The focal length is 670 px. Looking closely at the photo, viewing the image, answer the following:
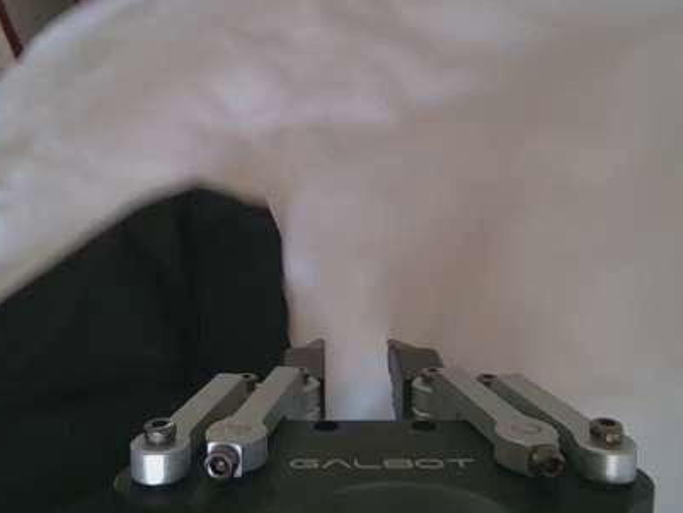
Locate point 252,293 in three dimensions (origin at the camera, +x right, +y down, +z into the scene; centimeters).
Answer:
(-3.9, 1.6, 29.3)

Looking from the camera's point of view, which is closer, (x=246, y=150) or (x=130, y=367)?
(x=130, y=367)

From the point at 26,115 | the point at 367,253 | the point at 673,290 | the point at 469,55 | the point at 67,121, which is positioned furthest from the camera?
the point at 26,115

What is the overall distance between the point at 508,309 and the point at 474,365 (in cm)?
2.3

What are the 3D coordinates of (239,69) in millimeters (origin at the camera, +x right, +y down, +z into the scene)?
(-88, -162, 567)

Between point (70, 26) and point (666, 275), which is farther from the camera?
point (70, 26)

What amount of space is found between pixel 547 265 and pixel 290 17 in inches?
18.87

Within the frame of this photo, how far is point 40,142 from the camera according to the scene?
0.62 metres

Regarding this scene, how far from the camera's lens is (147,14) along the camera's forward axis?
3.331 ft

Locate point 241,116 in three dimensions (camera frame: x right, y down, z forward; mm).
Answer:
(-74, -103, 486)

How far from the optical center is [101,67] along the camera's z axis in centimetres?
80.3

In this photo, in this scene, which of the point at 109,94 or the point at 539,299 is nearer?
the point at 539,299

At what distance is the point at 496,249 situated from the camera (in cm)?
24.6

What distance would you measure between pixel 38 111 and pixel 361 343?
0.63 metres

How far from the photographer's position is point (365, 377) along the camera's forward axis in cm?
22.7

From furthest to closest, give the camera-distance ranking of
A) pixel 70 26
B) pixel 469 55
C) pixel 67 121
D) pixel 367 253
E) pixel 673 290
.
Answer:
1. pixel 70 26
2. pixel 67 121
3. pixel 469 55
4. pixel 367 253
5. pixel 673 290

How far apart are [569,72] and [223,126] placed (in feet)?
0.82

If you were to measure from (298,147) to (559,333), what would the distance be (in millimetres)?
237

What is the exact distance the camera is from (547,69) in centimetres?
35.0

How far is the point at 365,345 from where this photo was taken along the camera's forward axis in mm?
238

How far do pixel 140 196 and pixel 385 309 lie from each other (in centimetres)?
26.0

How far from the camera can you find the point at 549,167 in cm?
27.3

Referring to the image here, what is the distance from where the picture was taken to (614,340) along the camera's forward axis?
7.77 inches
